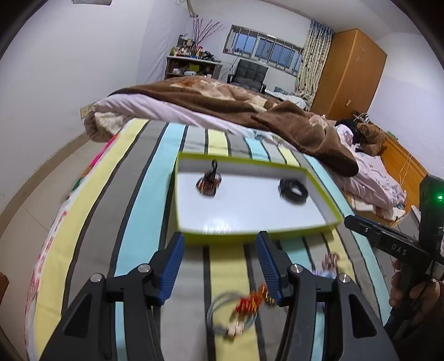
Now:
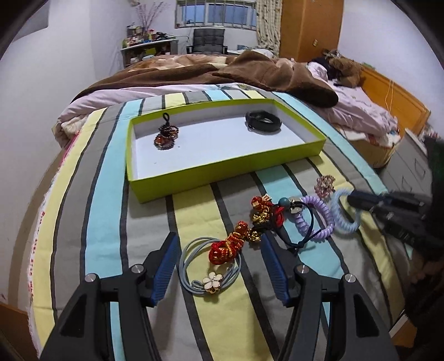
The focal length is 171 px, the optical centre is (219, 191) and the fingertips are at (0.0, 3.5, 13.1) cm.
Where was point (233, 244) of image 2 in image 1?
[253, 300]
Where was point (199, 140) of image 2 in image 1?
[238, 197]
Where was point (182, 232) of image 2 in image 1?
[215, 283]
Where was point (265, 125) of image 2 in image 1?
[295, 195]
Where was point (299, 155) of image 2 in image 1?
[316, 231]
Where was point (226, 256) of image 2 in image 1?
[246, 309]
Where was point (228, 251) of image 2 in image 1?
[248, 305]
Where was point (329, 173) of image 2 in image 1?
[336, 251]
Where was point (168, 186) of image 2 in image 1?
[208, 239]
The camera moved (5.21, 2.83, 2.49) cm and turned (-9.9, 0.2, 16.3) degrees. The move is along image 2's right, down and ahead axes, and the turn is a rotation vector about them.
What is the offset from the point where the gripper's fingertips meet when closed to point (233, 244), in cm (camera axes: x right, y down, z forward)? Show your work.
In image 1: (253, 300)
Lens distortion: too large to triangulate
Estimated depth: about 13.8 cm
Right of the camera: about 1.2 cm
Down from the camera: about 4.5 cm
From the fingertips = (right, down, depth) - fingertips = (1.2, 4.5, 13.8) - (0.0, 3.5, 13.1) = (1.2, 1.0, 0.7) cm
Is that point where the fingertips would close? maybe
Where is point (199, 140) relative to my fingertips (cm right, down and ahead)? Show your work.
In image 1: (238, 197)
Lens distortion: small
Without the rotation = (238, 197) rotated by (9.9, -0.2, -16.3) degrees = (234, 162)
Disparity in x = 234 - 199 = 35 px
Pixels from centre = 234 - 219 = 15 px
Depth = (focal length * move right - pixels from centre * move ahead) / disparity = (171 * 5.21 - 15 * 2.49) / 35 = (890.91 - 37.35) / 35 = 853.56 / 35 = 24.4 cm
Right of the camera: about -2.9 cm
Down from the camera: about -7.5 cm
From the fingertips = (right, down, depth) - fingertips = (-2.9, -7.5, 24.4) - (0.0, 3.5, 13.1) = (-2.9, -11.0, 11.3) cm
Is that point where the fingertips would close? no
